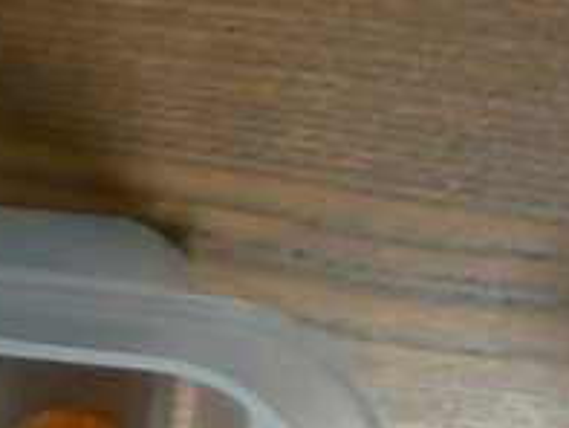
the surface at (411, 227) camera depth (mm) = 193
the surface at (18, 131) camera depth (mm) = 177
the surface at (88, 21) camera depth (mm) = 176
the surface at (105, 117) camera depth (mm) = 179
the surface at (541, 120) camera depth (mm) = 194
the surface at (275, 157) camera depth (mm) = 186
